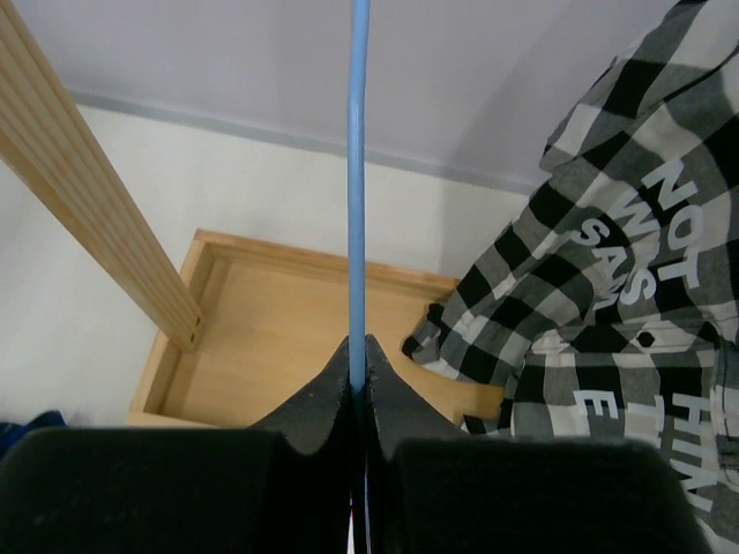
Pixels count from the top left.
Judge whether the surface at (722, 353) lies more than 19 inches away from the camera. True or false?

False.

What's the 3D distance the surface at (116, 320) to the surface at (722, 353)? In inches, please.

23.2 inches.

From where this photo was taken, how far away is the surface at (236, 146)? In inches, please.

26.6 inches.

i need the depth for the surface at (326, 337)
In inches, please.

21.9 inches.

